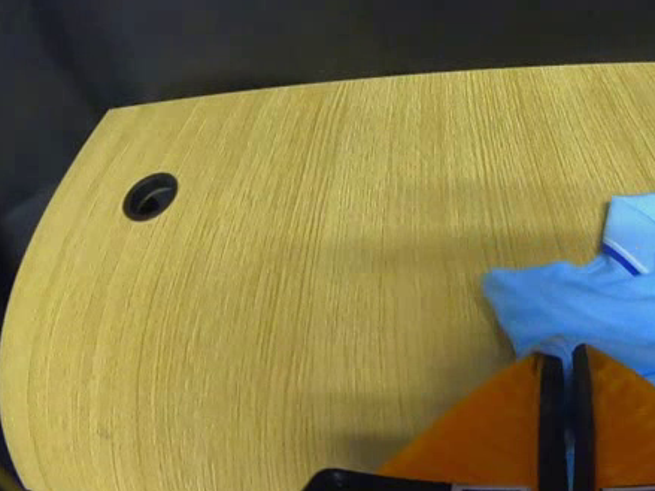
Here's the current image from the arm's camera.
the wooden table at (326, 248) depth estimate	30.9cm.
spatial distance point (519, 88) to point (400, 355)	27.1cm.
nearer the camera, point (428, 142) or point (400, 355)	Point (400, 355).
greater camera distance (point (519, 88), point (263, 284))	Point (519, 88).
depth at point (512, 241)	27.2cm.
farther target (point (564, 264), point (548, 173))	Point (548, 173).
